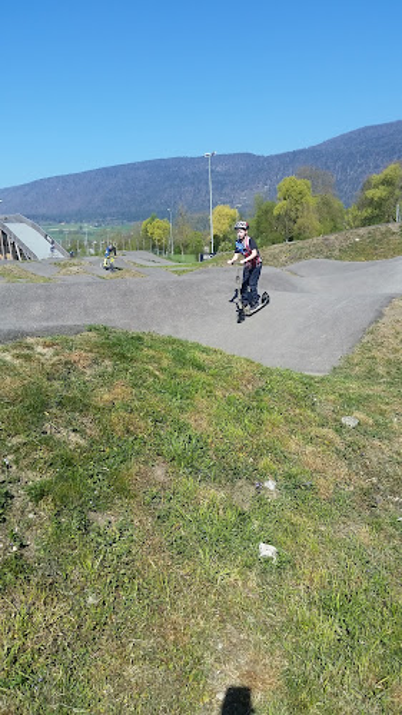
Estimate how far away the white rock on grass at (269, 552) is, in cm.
647.3
